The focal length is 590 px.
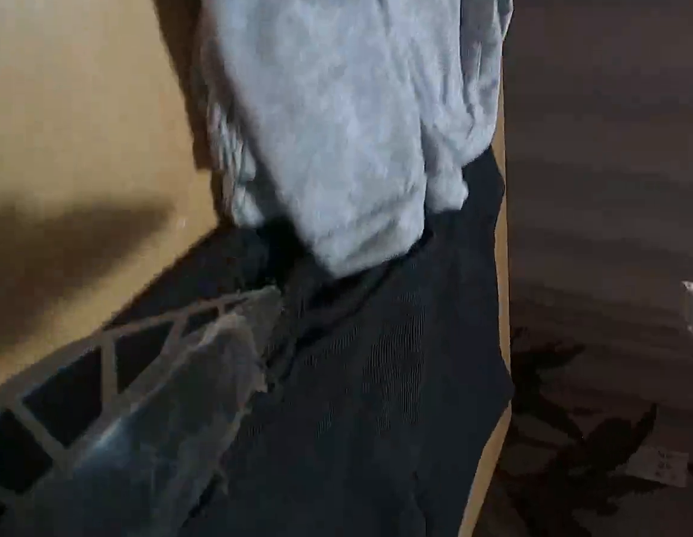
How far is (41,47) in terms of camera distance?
0.148 meters

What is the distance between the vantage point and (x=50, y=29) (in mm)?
149

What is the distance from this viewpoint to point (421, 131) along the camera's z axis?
231 mm

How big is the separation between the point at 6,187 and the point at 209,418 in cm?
9.4

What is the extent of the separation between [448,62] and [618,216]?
99.6cm

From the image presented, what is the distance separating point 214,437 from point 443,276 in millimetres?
303

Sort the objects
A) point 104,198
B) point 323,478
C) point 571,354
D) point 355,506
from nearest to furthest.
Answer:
point 104,198, point 323,478, point 355,506, point 571,354

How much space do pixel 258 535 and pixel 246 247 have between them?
118 millimetres

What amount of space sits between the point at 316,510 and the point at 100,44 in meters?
0.217

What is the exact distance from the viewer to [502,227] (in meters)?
0.592

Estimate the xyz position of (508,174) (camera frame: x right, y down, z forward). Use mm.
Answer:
(325, -184, 1189)

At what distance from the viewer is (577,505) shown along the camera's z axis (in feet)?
4.289

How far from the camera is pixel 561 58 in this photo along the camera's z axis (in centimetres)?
95.4

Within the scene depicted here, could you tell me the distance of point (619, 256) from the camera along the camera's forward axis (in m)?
1.199

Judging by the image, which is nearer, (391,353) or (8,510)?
(8,510)

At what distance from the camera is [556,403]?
4.349 ft

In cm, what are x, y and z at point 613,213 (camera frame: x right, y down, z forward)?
(53.4, -9.5, 112.7)

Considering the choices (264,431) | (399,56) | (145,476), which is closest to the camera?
(145,476)

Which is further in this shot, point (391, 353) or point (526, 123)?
point (526, 123)

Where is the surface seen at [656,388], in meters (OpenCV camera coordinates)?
(0.786, 0.343, 1.459)

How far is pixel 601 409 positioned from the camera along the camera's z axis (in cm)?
129.7

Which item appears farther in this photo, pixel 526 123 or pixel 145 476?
pixel 526 123

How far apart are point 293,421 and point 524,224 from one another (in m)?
1.095
